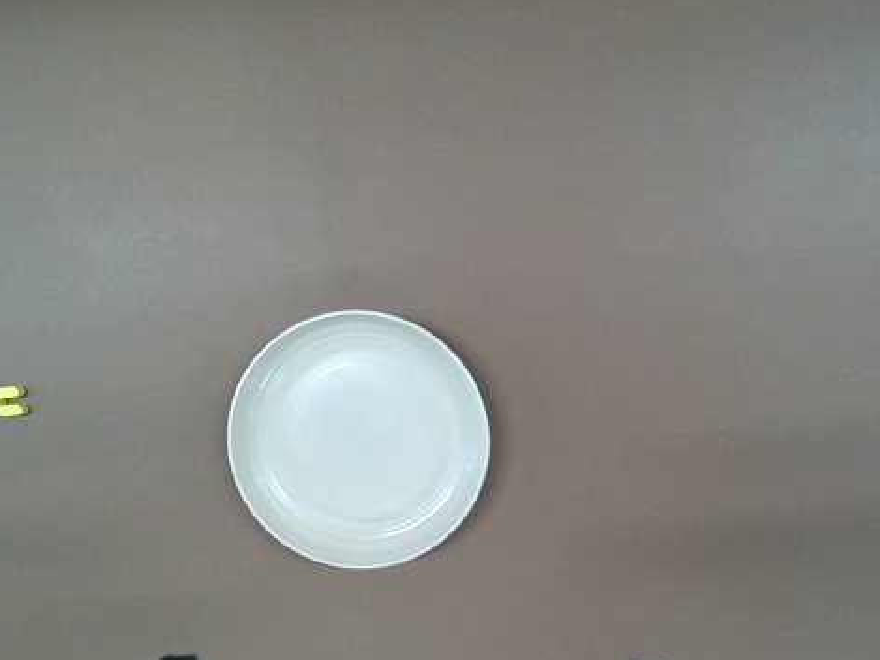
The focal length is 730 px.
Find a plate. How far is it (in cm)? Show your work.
Pixel: (357, 430)
Edge pixels: (227, 438), (488, 438)
Apparent span = 488 - 227 = 261 px
Physical span: about 19.9 cm
Distance = focal length * physical span / apparent span = 730 * 19.9 / 261 = 55.7 cm
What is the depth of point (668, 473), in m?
0.57
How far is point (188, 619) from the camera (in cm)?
60.0
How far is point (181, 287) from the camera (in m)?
0.56
